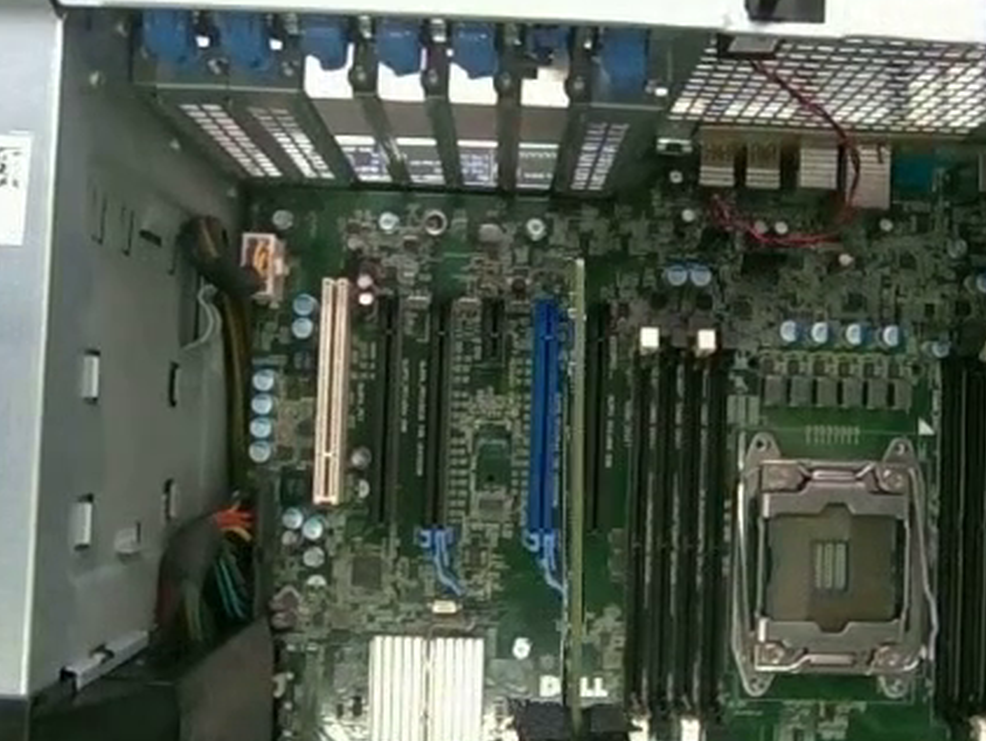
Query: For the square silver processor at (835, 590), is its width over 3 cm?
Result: yes
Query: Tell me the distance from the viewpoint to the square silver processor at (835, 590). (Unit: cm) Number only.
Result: 36.2
